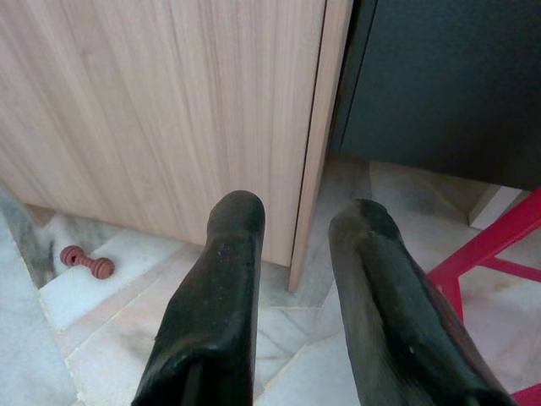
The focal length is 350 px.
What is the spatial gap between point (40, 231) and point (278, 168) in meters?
0.593

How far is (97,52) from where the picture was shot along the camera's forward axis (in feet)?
1.107

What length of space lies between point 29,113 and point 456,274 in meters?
0.670

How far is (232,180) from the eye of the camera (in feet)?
1.425

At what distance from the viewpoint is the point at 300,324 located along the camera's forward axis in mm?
606

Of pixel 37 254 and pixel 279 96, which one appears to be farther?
pixel 37 254

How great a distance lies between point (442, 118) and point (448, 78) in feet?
0.202

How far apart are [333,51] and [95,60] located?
242 millimetres

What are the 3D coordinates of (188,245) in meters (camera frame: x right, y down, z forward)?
(-0.173, 0.089, 0.700)

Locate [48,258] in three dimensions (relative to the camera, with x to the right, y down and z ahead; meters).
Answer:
(-0.444, 0.111, 0.673)

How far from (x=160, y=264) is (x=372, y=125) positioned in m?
0.469

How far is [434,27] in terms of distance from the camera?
0.388 metres

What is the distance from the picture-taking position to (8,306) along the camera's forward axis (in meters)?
0.614

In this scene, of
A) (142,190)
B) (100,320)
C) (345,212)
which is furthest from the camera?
(100,320)

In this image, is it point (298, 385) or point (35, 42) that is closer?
point (35, 42)

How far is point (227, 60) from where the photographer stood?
307 mm

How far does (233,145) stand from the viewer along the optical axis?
38.6 centimetres

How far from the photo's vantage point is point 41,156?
50.8cm

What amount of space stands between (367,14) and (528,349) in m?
0.611

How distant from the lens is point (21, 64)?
0.377 m

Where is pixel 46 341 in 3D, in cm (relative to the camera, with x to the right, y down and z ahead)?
(-38.4, 23.7, 57.8)

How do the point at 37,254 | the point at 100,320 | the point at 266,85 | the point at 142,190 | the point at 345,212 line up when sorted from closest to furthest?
the point at 345,212
the point at 266,85
the point at 142,190
the point at 100,320
the point at 37,254

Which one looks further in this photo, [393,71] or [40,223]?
[40,223]
